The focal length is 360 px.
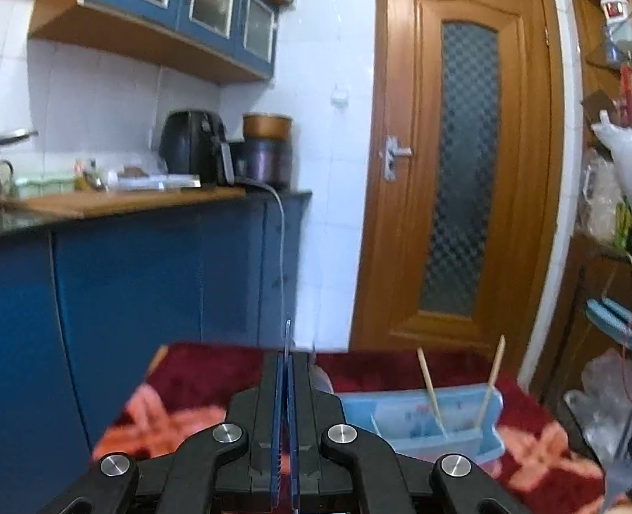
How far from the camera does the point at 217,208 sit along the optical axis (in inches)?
39.99

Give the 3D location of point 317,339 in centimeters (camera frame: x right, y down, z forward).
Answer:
(1.1, 41.7, 180.3)

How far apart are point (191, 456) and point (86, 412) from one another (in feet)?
2.63

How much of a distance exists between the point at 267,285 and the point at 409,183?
71.1cm

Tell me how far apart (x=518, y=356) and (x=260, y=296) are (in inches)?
47.37

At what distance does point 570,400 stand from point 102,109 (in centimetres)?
157.7

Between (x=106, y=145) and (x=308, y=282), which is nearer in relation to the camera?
(x=106, y=145)

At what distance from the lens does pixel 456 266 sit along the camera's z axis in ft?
4.84

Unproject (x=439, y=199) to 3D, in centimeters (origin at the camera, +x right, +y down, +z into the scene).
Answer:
(51.3, -23.9, 143.5)

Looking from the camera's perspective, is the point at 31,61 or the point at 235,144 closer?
the point at 31,61

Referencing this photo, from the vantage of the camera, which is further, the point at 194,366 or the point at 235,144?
the point at 235,144

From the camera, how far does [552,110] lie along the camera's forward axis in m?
1.22

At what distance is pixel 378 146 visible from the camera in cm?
145.6

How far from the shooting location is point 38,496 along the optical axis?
473 mm

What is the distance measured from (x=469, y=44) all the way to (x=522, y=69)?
0.25 m

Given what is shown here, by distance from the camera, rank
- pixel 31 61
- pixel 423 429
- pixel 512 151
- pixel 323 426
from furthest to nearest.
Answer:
pixel 512 151
pixel 31 61
pixel 423 429
pixel 323 426

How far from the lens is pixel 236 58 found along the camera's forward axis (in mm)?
1280

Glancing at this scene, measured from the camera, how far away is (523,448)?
13.83 inches

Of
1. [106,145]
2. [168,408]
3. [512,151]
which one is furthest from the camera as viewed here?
[512,151]

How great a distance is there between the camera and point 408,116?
54.21 inches

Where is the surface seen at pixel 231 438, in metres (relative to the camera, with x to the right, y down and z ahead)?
(-0.017, 0.038, 0.068)

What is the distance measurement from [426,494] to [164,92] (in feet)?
5.32

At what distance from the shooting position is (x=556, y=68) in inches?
45.92
